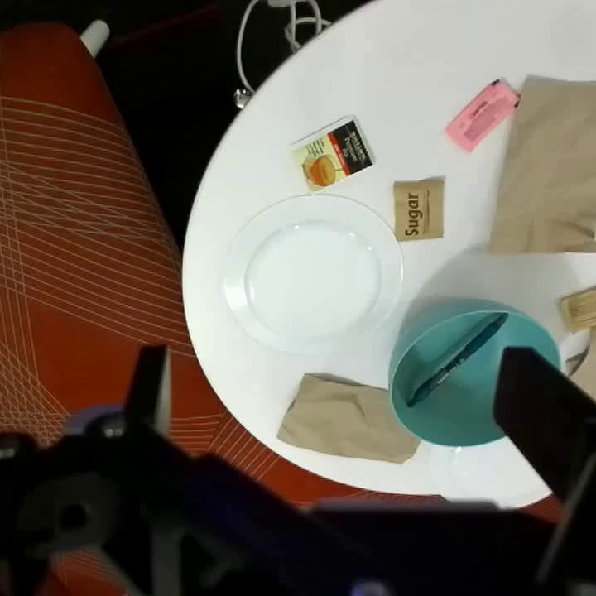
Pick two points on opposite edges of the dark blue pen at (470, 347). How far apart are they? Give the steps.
Physical size ≈ 14.2 cm
Edge pixels: (408, 406), (506, 314)
Apparent size = √((506 − 408)² + (406 − 314)²) = 134 px
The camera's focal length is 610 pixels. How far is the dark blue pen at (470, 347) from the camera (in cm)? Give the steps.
Depth = focal length × physical size ÷ apparent size = 610 × 14.2 ÷ 134 = 64.6 cm
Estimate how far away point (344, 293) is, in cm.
64.0
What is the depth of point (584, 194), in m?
0.58
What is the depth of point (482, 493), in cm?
78.0
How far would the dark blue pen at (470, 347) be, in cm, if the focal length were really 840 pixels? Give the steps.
Depth = focal length × physical size ÷ apparent size = 840 × 14.2 ÷ 134 = 89.0 cm
